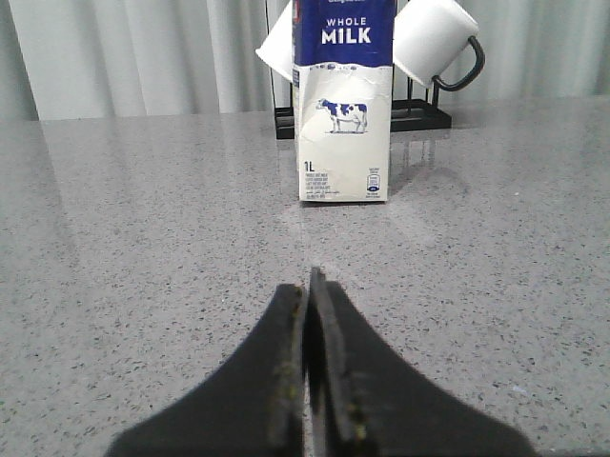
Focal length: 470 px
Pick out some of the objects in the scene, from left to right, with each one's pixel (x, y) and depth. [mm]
1. white mug: [276, 49], 535 mm
2. blue and white milk carton: [342, 74], 348 mm
3. white mug: [429, 34], 534 mm

